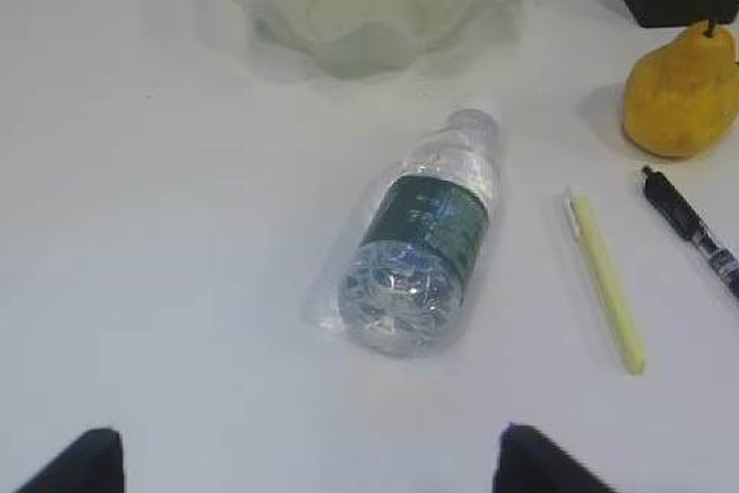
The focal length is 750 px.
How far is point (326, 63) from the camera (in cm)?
55.9
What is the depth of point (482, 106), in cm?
45.9
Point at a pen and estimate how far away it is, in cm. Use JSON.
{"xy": [580, 208], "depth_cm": 44.9}
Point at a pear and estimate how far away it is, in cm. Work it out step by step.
Location: (686, 89)
Opposite edges: (657, 51), (717, 141)
Size in the image = sqrt((717 - 657)^2 + (141 - 51)^2) = 108 px
Physical size: about 6.7 cm
Distance = focal length * physical size / size in the image = 750 * 6.7 / 108 = 46.5 cm
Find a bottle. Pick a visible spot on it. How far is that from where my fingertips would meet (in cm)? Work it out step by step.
Where the fingertips would meet: at (308, 481), depth: about 12.0 cm
Bottle: at (404, 285), depth: about 36.3 cm
Ahead = object depth - fingertip depth = 36.3 - 12.0 = 24.3 cm
Right of the fingertips: about 5.1 cm
Down from the fingertips: about -3.1 cm
Straight-line distance = sqrt(ahead^2 + right^2 + down^2) = sqrt(24.3^2 + 5.1^2 + (-3.1)^2) = 25.0 cm
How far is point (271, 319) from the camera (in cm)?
41.8
